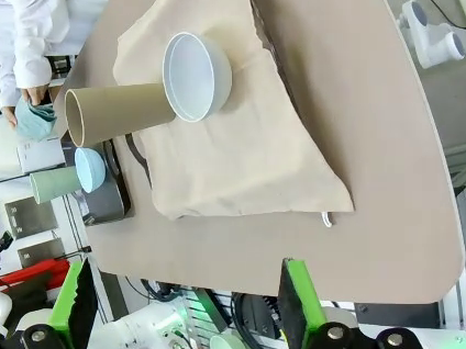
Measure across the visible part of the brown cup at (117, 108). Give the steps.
True size ~ 7.1 cm
Opposite edges: (111, 86), (124, 133)
Apparent size = sqrt((124 - 111)**2 + (133 - 86)**2) = 49 px
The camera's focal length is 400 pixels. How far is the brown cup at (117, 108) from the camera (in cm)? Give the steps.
Distance = focal length * true size / apparent size = 400 * 7.1 / 49 = 58.0 cm
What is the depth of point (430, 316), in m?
0.459
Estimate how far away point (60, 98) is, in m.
1.223
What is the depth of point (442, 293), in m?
0.311
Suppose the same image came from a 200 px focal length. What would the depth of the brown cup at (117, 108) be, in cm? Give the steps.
Distance = focal length * true size / apparent size = 200 * 7.1 / 49 = 29.0 cm
